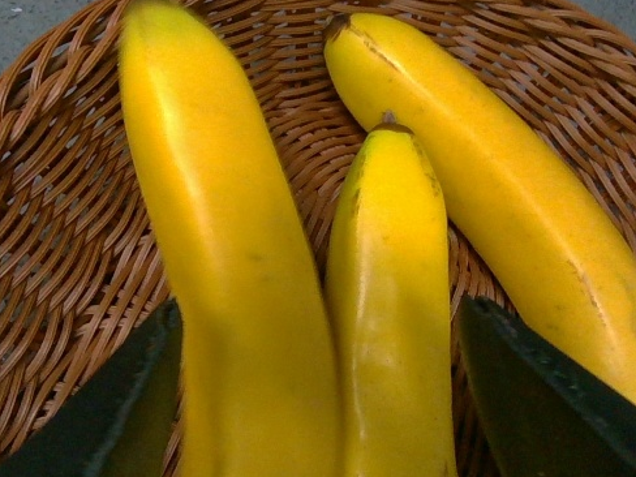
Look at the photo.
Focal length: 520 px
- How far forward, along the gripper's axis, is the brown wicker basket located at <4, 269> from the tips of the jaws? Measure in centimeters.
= 4
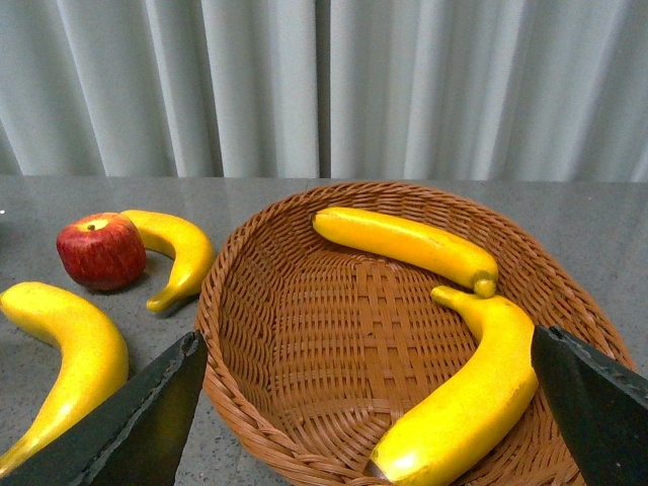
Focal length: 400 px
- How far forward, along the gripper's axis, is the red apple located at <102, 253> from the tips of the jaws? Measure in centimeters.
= 22
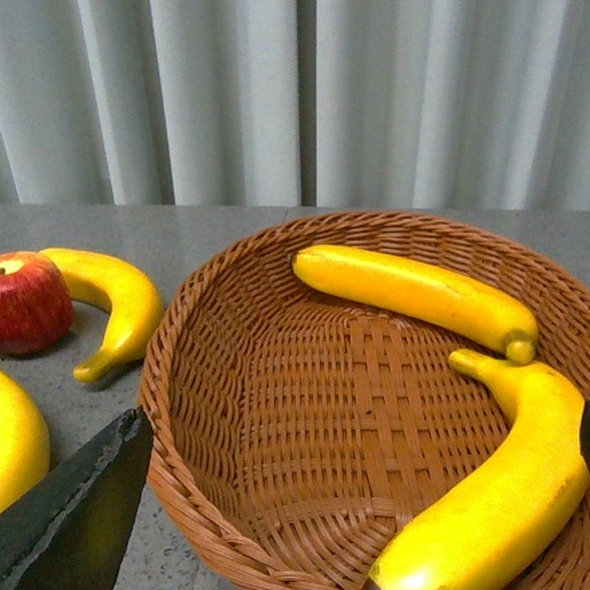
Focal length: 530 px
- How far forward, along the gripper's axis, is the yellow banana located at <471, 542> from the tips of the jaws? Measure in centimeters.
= 5
